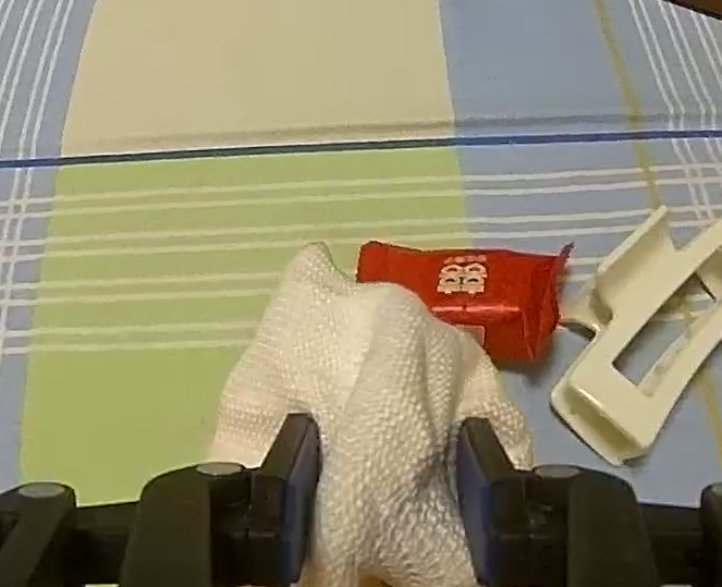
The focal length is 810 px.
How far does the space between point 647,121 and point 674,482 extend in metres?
0.154

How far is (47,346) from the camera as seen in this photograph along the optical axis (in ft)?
0.891

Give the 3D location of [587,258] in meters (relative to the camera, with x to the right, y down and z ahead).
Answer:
(0.084, -0.013, 0.296)

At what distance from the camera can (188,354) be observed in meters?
0.273

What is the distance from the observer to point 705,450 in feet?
0.852

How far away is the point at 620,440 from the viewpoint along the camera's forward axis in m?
0.249

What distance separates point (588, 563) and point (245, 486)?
48mm

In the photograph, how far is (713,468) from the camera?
257 mm

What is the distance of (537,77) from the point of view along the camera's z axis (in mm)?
333

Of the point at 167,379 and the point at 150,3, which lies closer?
the point at 167,379

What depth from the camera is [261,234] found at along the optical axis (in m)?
0.296

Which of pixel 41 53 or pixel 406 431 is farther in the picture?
pixel 41 53

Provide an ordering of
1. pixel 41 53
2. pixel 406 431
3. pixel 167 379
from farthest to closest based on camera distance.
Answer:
pixel 41 53
pixel 167 379
pixel 406 431

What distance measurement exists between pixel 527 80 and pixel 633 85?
48mm

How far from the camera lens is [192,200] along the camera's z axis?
30.1 cm

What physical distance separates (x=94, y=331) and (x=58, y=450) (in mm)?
44

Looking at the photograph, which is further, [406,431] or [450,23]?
[450,23]

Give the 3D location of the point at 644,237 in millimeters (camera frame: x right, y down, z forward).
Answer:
(93, -18, 258)

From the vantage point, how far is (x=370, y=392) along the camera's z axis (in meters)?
0.143

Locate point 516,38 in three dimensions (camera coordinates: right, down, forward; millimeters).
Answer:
(68, -111, 343)

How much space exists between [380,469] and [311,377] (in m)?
0.023

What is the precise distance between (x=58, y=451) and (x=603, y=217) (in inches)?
8.47

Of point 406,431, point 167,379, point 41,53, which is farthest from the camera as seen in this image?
point 41,53
